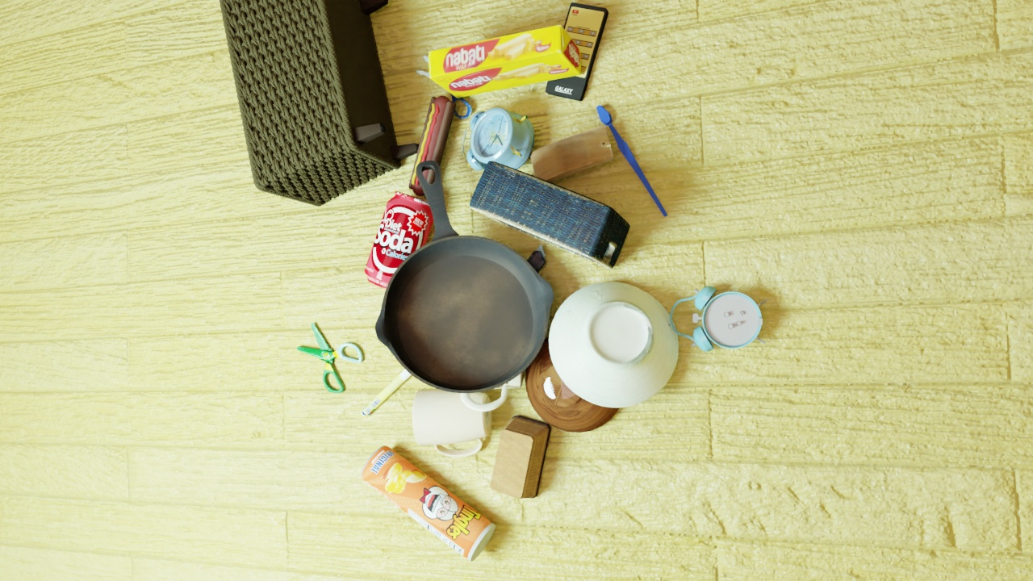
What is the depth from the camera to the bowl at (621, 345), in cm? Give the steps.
Edges: (547, 345), (679, 345)
Real size parallel to the image plane ~ 17.4 cm
Size in pixels = 679 - 547 = 132 px
Focal length ~ 740 px
Distance = focal length * real size / size in pixels = 740 * 17.4 / 132 = 97.5 cm
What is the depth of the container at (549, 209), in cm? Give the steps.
Edges: (477, 183), (624, 242)
Real size parallel to the image plane ~ 21.5 cm
Size in pixels = sqrt((624 - 477)**2 + (242 - 183)**2) = 158 px
Distance = focal length * real size / size in pixels = 740 * 21.5 / 158 = 100.7 cm
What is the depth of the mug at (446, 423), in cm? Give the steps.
Edges: (412, 423), (491, 423)
Real size parallel to the image plane ~ 11.7 cm
Size in pixels = 491 - 412 = 79 px
Distance = focal length * real size / size in pixels = 740 * 11.7 / 79 = 109.6 cm
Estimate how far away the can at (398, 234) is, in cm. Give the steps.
Edges: (416, 198), (384, 288)
Real size parallel to the image plane ~ 14.6 cm
Size in pixels = sqrt((416 - 384)**2 + (288 - 198)**2) = 96 px
Distance = focal length * real size / size in pixels = 740 * 14.6 / 96 = 112.5 cm
